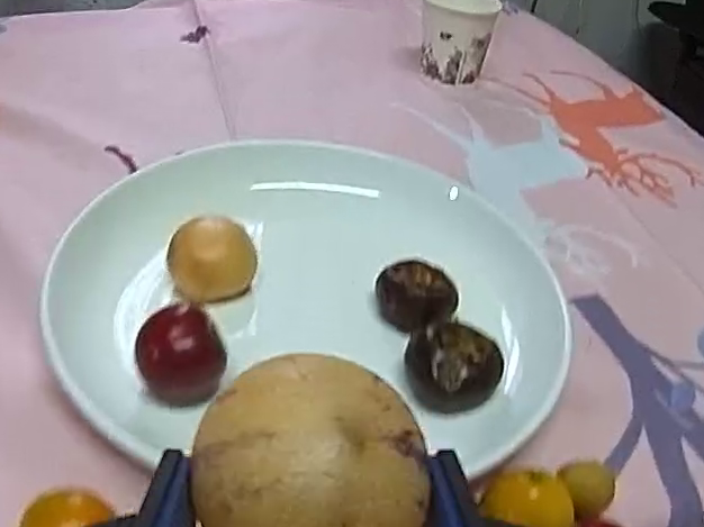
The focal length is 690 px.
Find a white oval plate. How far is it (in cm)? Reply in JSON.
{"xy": [327, 212], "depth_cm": 41.2}
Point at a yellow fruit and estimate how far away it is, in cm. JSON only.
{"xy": [533, 501], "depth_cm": 24.1}
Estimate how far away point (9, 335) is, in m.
0.33
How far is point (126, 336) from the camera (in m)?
0.33
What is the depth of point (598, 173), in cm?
48.8
